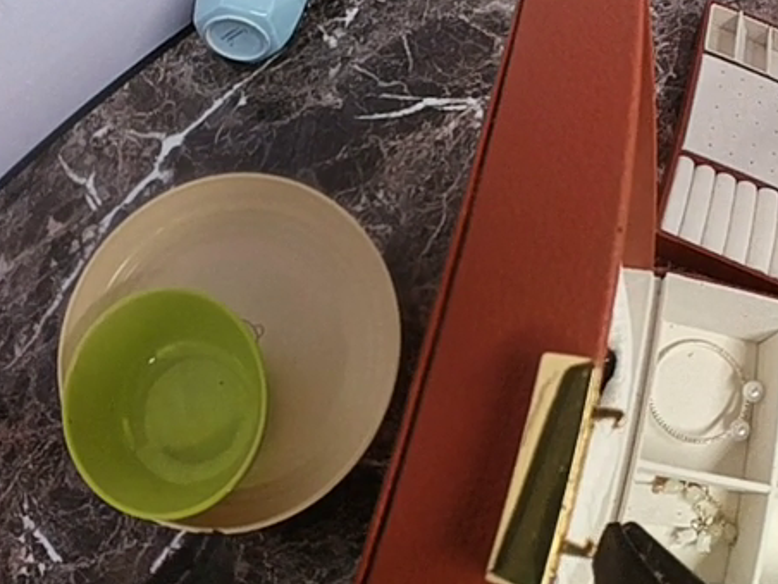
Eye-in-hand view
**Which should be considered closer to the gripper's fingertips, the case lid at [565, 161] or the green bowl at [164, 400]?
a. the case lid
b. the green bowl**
a

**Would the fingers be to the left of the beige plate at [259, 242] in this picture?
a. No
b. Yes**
a

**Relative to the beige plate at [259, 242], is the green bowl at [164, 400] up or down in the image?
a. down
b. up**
a

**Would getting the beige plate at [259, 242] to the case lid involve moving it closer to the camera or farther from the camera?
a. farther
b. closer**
b

